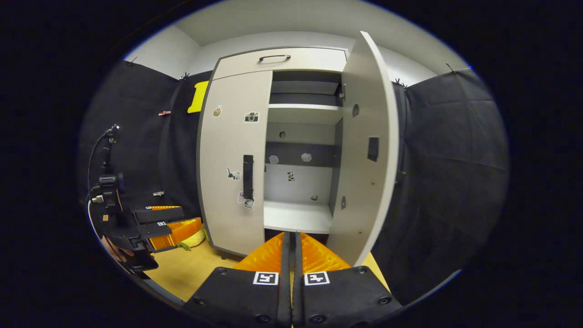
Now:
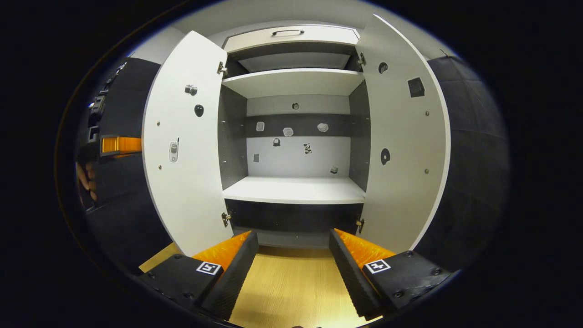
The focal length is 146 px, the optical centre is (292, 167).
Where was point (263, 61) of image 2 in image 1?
hidden
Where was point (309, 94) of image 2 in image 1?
[296, 124]
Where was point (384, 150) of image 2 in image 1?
[344, 197]
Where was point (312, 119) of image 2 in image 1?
[297, 149]
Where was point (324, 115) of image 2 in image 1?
[308, 145]
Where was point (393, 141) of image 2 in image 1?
[350, 192]
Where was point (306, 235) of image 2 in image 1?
hidden
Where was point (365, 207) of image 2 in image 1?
[330, 237]
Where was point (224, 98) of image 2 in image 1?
hidden
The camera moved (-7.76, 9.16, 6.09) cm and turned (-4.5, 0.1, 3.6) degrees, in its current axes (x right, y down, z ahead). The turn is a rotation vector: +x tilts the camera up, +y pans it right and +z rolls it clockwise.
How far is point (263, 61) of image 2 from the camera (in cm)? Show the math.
Same point in image 1: hidden, so can't triangulate
Depth by eye ≈ 50.2 cm
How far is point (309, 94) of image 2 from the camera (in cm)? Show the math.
Same point in image 1: (296, 124)
Lens distortion: too large to triangulate
Depth by eye ≈ 60.9 cm
